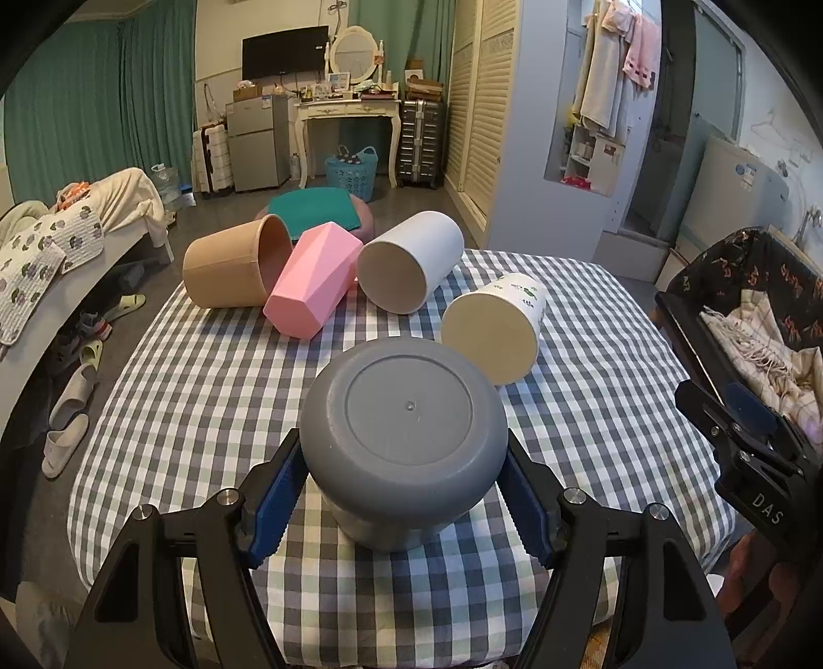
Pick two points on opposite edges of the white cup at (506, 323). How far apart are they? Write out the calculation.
Real span ~ 5.9 cm
Opposite edges: (467, 293), (538, 349)
Span in the image = sqrt((538 - 467)**2 + (349 - 293)**2) = 90 px
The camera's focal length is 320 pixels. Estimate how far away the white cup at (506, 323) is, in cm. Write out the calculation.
Depth = focal length * real span / span in the image = 320 * 5.9 / 90 = 21.0 cm
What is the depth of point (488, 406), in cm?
9.5
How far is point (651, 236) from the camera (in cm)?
128.8
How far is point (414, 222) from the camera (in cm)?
27.3
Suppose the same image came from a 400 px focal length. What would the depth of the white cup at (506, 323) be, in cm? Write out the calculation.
Depth = focal length * real span / span in the image = 400 * 5.9 / 90 = 26.2 cm
